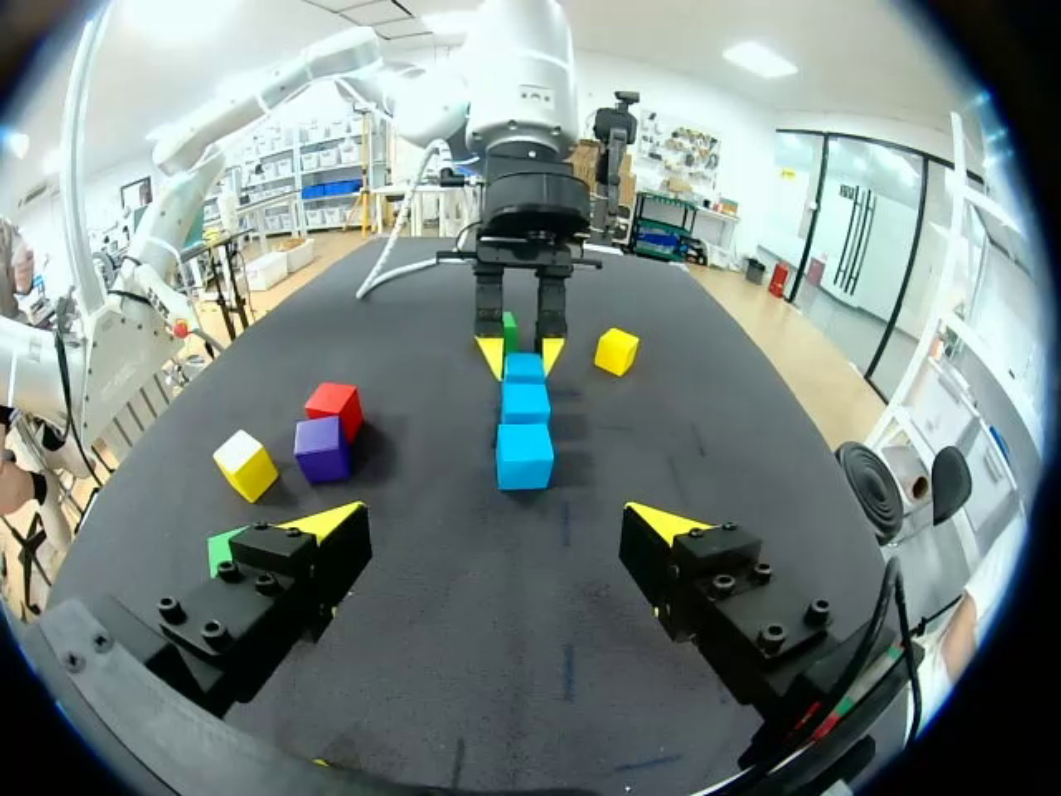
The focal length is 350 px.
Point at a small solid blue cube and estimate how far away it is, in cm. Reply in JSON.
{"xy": [524, 446], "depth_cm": 20.2}
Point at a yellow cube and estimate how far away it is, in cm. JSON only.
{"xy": [244, 463], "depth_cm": 16.4}
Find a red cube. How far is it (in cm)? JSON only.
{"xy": [334, 398], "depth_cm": 22.0}
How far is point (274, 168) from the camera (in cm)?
340.4
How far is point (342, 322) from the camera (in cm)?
36.9
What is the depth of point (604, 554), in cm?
17.7
